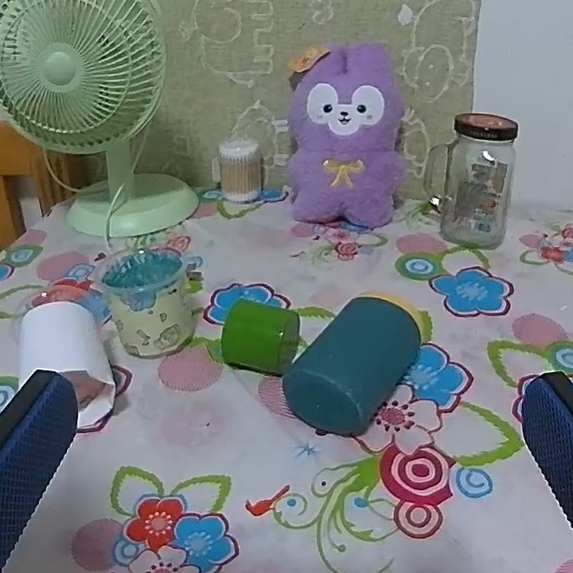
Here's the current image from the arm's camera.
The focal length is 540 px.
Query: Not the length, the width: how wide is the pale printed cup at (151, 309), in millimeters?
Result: approx. 63 mm
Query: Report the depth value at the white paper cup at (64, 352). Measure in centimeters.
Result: approx. 33.0 cm
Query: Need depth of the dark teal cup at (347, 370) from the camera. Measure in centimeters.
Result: approx. 33.5 cm
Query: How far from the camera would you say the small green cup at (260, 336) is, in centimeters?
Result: approx. 38.6 cm
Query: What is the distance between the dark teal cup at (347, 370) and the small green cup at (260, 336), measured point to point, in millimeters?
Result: approx. 79 mm
